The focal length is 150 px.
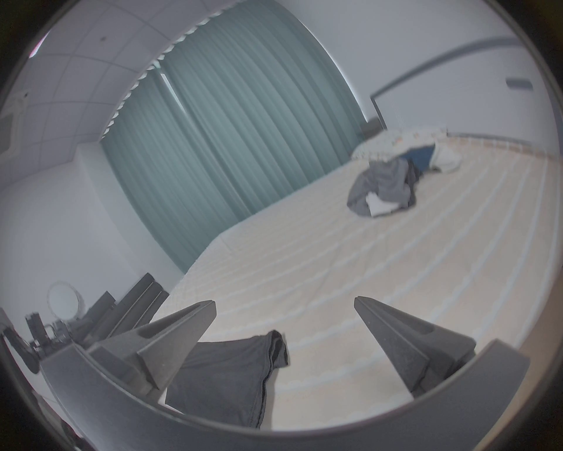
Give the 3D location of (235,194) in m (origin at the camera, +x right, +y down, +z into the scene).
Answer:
(-0.528, -0.368, 1.707)

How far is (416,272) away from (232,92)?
1953mm

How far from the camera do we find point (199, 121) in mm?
1358

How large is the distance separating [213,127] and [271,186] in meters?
0.935

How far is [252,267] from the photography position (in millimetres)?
598

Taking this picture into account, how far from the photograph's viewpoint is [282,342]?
0.829 ft

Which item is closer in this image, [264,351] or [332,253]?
[264,351]

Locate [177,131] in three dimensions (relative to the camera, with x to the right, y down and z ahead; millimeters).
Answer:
(-1217, -1111, 1395)

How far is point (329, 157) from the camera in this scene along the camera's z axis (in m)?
1.515

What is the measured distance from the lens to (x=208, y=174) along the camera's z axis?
1619 millimetres

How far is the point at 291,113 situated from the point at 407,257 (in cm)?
162.4

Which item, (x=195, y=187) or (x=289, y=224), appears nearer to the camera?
(x=289, y=224)

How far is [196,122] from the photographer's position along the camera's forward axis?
136.5 cm

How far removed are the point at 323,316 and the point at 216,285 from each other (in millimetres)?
514

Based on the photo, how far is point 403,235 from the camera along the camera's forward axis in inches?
12.47

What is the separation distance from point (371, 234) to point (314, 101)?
1.576 meters

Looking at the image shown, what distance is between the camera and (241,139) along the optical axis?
1.455 metres

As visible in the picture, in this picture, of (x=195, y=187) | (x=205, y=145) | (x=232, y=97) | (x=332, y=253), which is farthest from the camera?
(x=195, y=187)

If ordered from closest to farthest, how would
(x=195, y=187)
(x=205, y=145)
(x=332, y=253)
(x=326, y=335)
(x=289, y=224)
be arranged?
1. (x=326, y=335)
2. (x=332, y=253)
3. (x=289, y=224)
4. (x=205, y=145)
5. (x=195, y=187)

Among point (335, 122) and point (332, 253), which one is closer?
point (332, 253)

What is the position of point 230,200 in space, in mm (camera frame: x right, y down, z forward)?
(-603, -303, 1742)

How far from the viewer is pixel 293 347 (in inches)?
9.60

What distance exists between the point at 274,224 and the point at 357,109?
1585 mm
